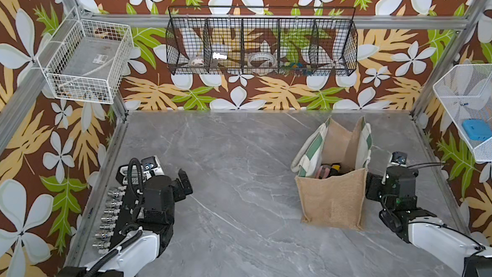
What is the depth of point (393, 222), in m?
0.675
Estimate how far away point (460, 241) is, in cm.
52.5
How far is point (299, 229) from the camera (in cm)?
92.6
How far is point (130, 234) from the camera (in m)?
0.621
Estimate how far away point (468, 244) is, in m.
0.515
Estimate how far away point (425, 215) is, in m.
0.653
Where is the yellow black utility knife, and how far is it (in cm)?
(335, 169), 101.9 cm
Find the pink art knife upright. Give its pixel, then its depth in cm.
(324, 172), 99.7 cm
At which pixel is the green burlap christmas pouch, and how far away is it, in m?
(339, 202), 0.868 m
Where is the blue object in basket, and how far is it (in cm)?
(478, 129), 81.5 cm
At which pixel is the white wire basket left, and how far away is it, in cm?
(87, 60), 86.6 cm
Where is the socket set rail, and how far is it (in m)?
(103, 236), 0.891 m
